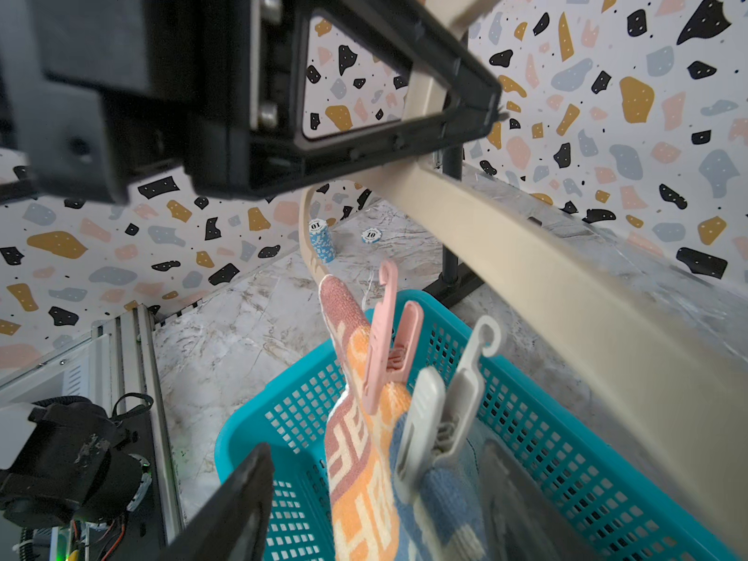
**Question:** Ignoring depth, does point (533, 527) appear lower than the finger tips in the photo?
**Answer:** Yes

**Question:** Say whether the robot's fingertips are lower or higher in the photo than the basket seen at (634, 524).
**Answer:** Higher

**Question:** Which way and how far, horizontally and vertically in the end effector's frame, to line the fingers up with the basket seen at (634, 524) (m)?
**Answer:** Right 0.194 meters; down 0.174 meters

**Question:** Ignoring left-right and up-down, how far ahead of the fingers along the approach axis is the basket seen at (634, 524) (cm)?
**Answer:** About 7.4 centimeters

